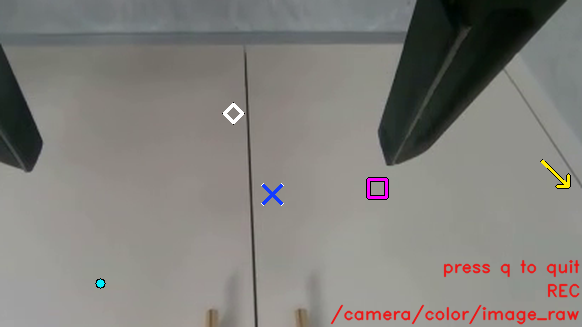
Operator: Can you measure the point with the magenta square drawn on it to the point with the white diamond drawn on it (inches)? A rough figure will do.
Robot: 8 inches
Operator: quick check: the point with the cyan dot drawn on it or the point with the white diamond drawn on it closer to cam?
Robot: the point with the cyan dot drawn on it
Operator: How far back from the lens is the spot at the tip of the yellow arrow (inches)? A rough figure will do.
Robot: 21 inches
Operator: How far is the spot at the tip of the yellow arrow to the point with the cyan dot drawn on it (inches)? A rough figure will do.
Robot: 20 inches
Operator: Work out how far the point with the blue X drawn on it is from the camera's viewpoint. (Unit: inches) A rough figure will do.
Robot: 20 inches
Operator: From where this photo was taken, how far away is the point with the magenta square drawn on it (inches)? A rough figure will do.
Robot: 20 inches
